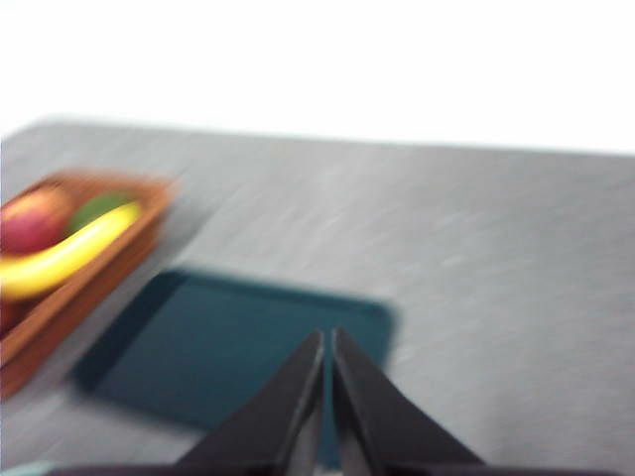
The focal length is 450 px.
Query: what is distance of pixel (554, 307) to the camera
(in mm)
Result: Its depth is about 424 millimetres.
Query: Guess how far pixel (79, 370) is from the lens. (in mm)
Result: Its depth is about 401 millimetres.
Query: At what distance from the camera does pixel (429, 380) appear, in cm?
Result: It's roughly 37.2 centimetres from the lens.
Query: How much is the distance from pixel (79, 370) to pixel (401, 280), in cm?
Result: About 31.5 centimetres, straight-line.
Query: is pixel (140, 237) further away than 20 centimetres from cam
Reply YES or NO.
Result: YES.
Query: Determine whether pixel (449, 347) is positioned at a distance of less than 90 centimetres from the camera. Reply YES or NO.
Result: YES.
